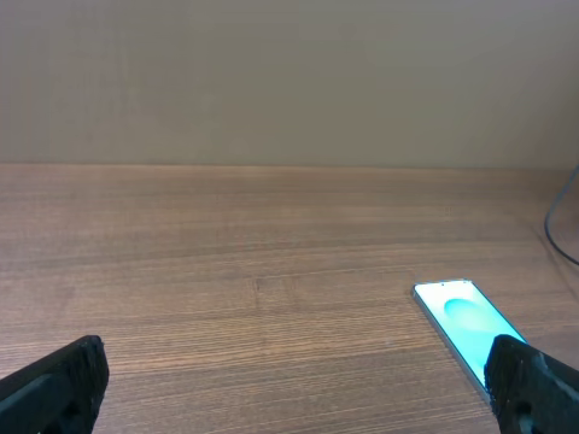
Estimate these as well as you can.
[request] how far forward along the tool axis is the phone relative to the finger tips
[reply] 20.6 cm
[request] sideways move needed to align with the phone?
[reply] Right: 15.4 cm
